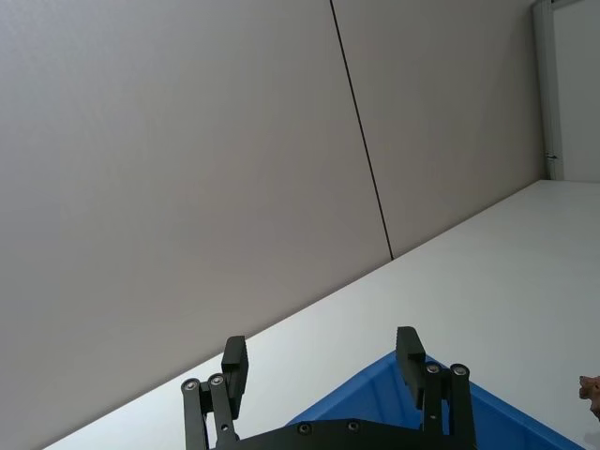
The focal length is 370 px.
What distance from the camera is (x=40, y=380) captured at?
441 millimetres

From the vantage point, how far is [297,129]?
0.544 m

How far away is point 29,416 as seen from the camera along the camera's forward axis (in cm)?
44.2

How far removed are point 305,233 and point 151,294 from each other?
23.6 cm

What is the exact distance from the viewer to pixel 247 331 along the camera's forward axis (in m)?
0.558

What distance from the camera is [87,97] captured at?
42.3 cm

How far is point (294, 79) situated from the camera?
1.739 feet

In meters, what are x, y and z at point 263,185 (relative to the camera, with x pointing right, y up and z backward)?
(-0.054, 0.050, -0.534)

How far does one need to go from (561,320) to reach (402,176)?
1.040ft

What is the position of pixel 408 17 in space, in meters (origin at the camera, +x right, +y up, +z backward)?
(0.173, 0.327, -0.593)

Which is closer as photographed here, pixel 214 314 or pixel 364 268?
pixel 214 314

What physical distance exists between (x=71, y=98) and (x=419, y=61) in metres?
0.518

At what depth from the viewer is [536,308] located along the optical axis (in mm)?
448

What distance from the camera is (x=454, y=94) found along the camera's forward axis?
0.661 metres

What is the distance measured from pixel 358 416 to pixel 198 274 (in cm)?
28.8

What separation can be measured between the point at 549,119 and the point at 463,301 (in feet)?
1.613

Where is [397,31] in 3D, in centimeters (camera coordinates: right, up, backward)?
(15.5, 30.3, -59.0)

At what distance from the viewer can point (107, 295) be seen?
46.1 centimetres

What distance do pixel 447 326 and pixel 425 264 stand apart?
0.530 feet

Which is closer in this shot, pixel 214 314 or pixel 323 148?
pixel 214 314

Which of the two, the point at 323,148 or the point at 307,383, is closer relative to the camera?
the point at 307,383

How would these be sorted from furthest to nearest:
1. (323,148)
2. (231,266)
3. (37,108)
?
1. (323,148)
2. (231,266)
3. (37,108)

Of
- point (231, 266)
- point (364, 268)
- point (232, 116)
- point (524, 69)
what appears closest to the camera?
point (232, 116)
